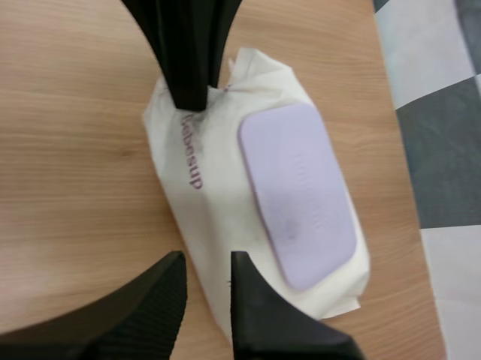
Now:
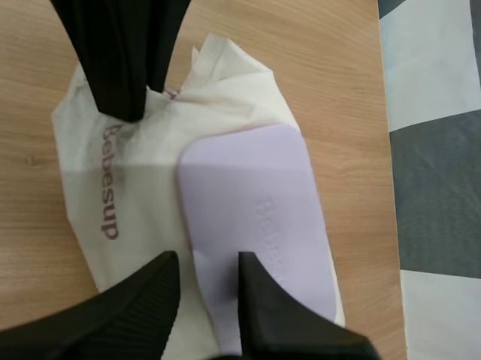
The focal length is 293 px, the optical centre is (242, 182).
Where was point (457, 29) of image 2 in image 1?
[443, 12]
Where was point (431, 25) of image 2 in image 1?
[421, 12]
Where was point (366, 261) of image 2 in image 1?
[387, 221]
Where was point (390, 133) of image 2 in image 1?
[396, 111]
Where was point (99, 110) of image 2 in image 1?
[176, 107]
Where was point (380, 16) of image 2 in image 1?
[375, 11]
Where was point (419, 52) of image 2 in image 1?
[414, 36]
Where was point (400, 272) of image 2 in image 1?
[421, 231]
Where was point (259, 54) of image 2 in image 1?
[275, 57]
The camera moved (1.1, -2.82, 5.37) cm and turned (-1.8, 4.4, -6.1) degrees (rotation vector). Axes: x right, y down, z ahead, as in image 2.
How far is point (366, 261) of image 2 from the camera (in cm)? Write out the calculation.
Match in image 1: (387, 221)
Lens distortion: small
Without the rotation = (387, 221) rotated by (1.8, -4.4, 6.1) degrees = (355, 224)
Parallax in y = 224 - 261 = -37 px
Pixels from centre = 224 - 182 = 42 px
Depth = (focal length × move down - pixels from centre × move ahead) / parallax = (293 × (-2.82) - 42 × 5.37) / (-37) = (-826.26 - 225.54) / (-37) = -1051.8 / (-37) = 28.4 cm
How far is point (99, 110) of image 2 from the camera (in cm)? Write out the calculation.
Match in image 1: (176, 107)
Lens distortion: small
Without the rotation = (176, 107) rotated by (1.8, -4.4, 6.1) degrees = (160, 88)
Parallax in x = 160 - 99 = 61 px
Pixels from centre = 160 - 242 = -82 px
Depth = (focal length × move right - pixels from centre × move ahead) / parallax = (293 × 1.1 - (-82) × 5.37) / 61 = (322.3 - (-440.34)) / 61 = 762.64 / 61 = 12.5 cm
